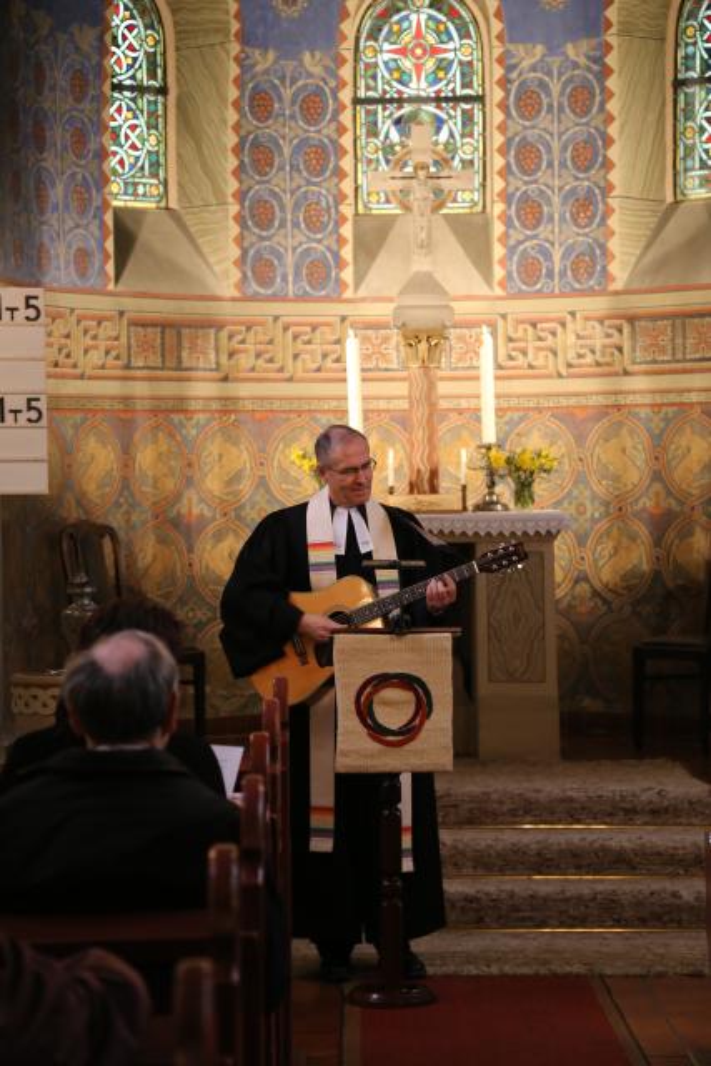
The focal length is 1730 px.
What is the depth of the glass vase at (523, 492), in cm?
907.8
